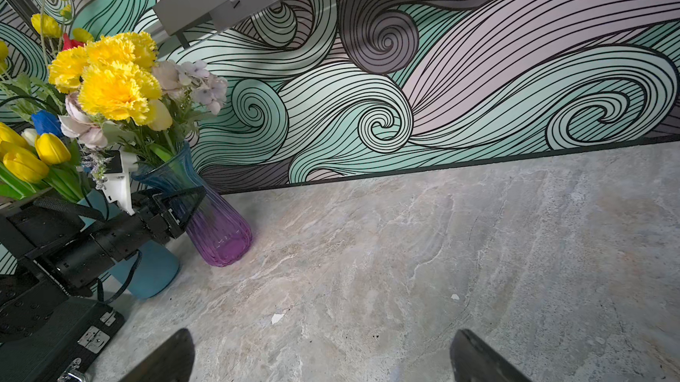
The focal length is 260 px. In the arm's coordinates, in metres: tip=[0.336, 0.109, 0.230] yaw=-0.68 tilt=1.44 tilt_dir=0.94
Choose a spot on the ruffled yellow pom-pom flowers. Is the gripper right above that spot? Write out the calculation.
Ruffled yellow pom-pom flowers: pixel (116, 86)
Where the gripper would land: below the picture
Gap right in the picture ≈ -0.207 m
Gap up in the picture ≈ 0.252 m
Picture right, in the arm's axes = (cos(yaw), sin(yaw)) = (cos(-0.68), sin(-0.68)) = (0.778, -0.629)
Picture up, in the arm's axes = (-sin(yaw), cos(yaw)) = (0.629, 0.778)
Move = gap right × picture right + gap up × picture up = -0.207 × (0.778, -0.629) + 0.252 × (0.629, 0.778) = (-0.003, 0.326) m
Target = tip + move = (0.336, 0.109) + (-0.003, 0.326) = (0.333, 0.435) m
Distance to move = √((-0.003)² + 0.326²) = 0.326 m
Lined up (within 0.02 m)? 0.326 ≥ 0.02, so no
